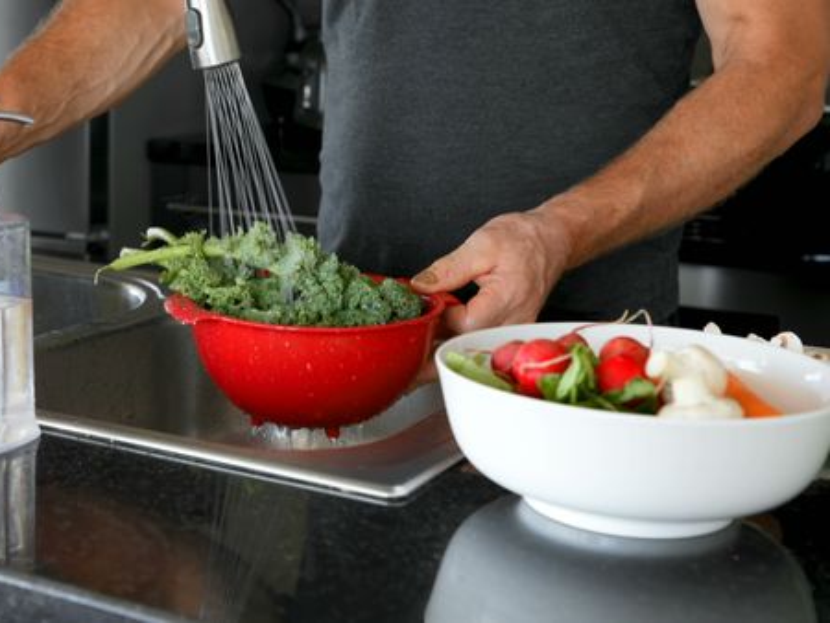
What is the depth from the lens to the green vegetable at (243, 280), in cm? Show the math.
Opposite edges: (148, 229), (421, 315)
Real size parallel to the image plane ≈ 20.4 cm
Size in pixels = √((421 - 148)² + (315 - 229)²) = 286 px
Focal length ≈ 1500 px
Distance = focal length × real size / size in pixels = 1500 × 20.4 / 286 = 107.0 cm
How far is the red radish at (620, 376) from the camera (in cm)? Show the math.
Opposite edges: (596, 374), (645, 374)
Real size parallel to the image plane ≈ 2.7 cm
Size in pixels = 645 - 596 = 49 px
Distance = focal length × real size / size in pixels = 1500 × 2.7 / 49 = 82.7 cm
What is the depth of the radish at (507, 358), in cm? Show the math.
Opposite edges: (520, 340), (505, 377)
Real size parallel to the image plane ≈ 2.3 cm
Size in pixels = √((520 - 505)² + (377 - 340)²) = 40 px
Distance = focal length × real size / size in pixels = 1500 × 2.3 / 40 = 86.2 cm
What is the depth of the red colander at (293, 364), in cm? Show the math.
Opposite edges: (163, 304), (457, 302)
Real size parallel to the image plane ≈ 20.5 cm
Size in pixels = √((457 - 163)² + (304 - 302)²) = 294 px
Distance = focal length × real size / size in pixels = 1500 × 20.5 / 294 = 104.6 cm
